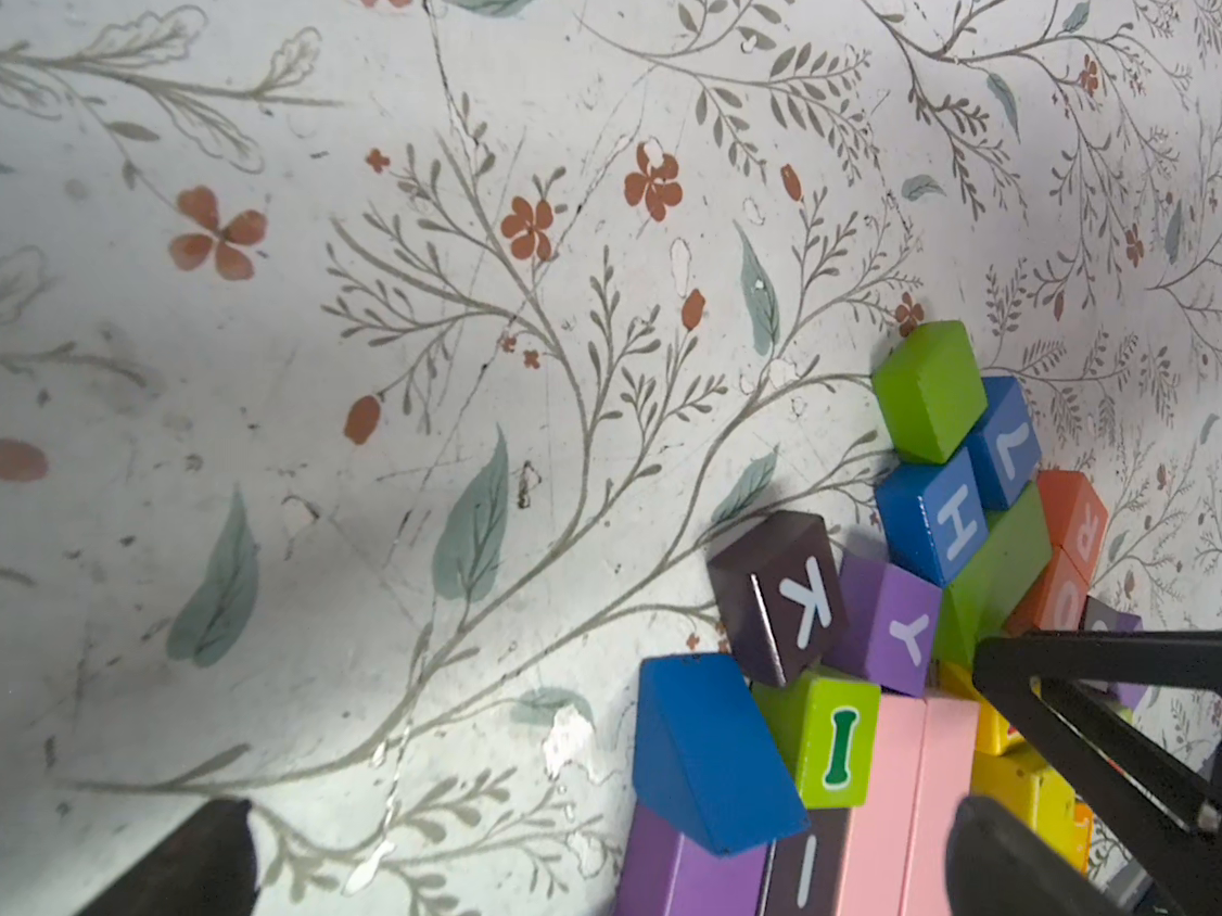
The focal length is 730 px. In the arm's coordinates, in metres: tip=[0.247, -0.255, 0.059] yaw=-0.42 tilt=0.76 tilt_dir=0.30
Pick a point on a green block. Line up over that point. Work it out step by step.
Green block: at (925, 382)
Where the gripper would land: (453, 693)
Gap right in the image ≈ 0.141 m
Gap up in the image ≈ 0.062 m
Image right, in the arm's axes = (cos(yaw), sin(yaw)) = (cos(-0.42), sin(-0.42)) = (0.913, -0.408)
Image up, in the arm's axes = (-sin(yaw), cos(yaw)) = (0.408, 0.913)
Move = gap right · image right + gap up · image up = 0.141 · (0.913, -0.408) + 0.062 · (0.408, 0.913) = (0.154, -0.001) m
New position = tip + move = (0.247, -0.255) + (0.154, -0.001) = (0.401, -0.256) m
Length of the move = √(0.154² + (-0.001)²) = 0.154 m
Already lined up (within 0.02 m)? 0.154 ≥ 0.02, so no
